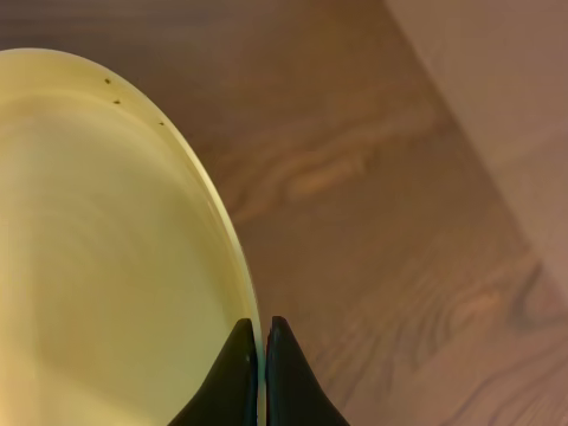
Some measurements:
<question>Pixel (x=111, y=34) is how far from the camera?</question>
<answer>I'd say 31.6 cm.</answer>
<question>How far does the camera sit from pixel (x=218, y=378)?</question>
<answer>Pixel (x=218, y=378) sits about 6.6 cm away.</answer>
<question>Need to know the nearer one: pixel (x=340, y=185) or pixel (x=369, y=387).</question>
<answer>Pixel (x=369, y=387) sits closer.</answer>
